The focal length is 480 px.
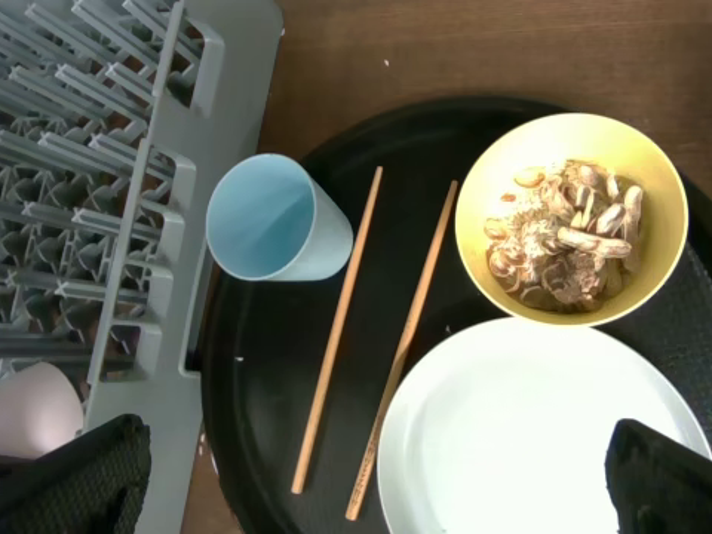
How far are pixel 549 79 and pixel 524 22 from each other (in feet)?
0.161

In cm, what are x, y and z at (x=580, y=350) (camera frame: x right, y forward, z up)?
(13.1, 27.5, -4.9)

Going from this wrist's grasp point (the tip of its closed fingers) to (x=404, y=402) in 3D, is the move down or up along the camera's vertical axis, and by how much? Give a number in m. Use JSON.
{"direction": "down", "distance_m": 0.052}

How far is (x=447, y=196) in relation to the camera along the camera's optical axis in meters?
0.334

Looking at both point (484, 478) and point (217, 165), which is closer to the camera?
point (484, 478)

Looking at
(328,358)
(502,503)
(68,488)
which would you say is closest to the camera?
(68,488)

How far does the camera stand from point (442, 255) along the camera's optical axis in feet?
1.082

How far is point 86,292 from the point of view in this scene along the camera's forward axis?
416 mm

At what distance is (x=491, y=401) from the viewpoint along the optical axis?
30.1 centimetres

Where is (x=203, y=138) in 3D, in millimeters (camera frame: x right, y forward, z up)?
(-110, 353, 93)

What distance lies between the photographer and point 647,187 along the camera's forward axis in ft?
0.868

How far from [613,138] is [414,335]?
0.562ft

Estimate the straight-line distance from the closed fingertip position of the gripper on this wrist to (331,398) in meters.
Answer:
0.258

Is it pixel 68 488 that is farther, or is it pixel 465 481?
pixel 465 481

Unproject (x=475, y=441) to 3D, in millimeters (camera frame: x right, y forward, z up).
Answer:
(76, 301, -110)

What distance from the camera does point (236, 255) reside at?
304mm

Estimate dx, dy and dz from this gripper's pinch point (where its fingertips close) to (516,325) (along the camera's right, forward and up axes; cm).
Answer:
(9.2, 18.9, 0.0)

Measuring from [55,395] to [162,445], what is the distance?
0.268 ft

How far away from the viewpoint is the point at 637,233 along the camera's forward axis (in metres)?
0.268

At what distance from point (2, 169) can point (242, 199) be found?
35.0 cm

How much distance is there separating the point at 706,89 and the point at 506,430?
0.805 feet

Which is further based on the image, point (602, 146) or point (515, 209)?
point (515, 209)

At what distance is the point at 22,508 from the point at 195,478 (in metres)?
0.349

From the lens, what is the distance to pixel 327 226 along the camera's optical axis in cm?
29.3

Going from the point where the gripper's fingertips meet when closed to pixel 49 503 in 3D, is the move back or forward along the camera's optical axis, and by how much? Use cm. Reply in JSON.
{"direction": "back", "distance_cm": 2.5}

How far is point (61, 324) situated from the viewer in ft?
1.428

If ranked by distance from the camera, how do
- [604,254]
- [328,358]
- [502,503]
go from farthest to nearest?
[328,358], [502,503], [604,254]
